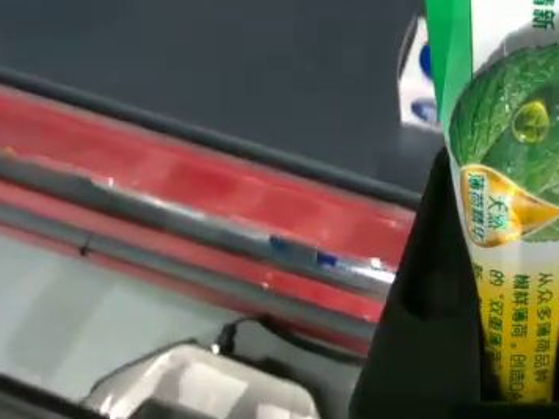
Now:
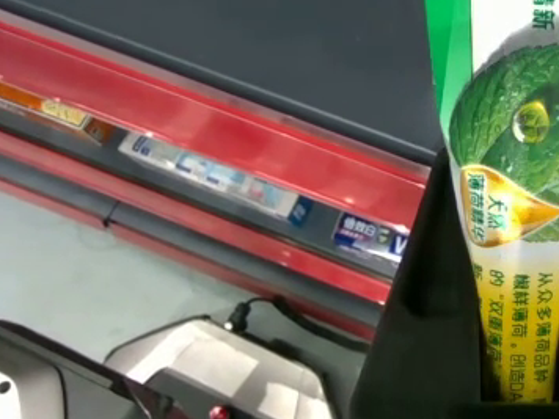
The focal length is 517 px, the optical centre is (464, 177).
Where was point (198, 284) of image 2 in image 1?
[182, 307]
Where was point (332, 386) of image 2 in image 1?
[324, 402]
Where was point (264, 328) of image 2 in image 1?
[253, 348]
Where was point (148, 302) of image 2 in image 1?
[131, 329]
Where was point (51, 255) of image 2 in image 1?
[27, 287]
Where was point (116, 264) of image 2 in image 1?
[97, 293]
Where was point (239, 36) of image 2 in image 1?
[205, 83]
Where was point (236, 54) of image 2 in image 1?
[202, 100]
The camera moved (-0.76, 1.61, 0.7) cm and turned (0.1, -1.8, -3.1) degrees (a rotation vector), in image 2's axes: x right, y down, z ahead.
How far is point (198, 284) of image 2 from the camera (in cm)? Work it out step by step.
Same point in image 1: (182, 307)
Lens distortion: small
With the camera's turn undone = (182, 307) rotated by (-0.1, 1.8, 3.1) degrees = (196, 291)
Disparity in y = 291 - 284 = 7 px, too small to triangulate
Depth ≈ 104.1 cm
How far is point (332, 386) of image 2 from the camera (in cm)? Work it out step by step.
Same point in image 1: (324, 402)
Lens distortion: small
With the camera's turn undone = (324, 402) rotated by (-0.1, 1.8, 3.1) degrees = (329, 394)
Disparity in y = 394 - 386 = 8 px, too small to triangulate
Depth ≈ 101.6 cm
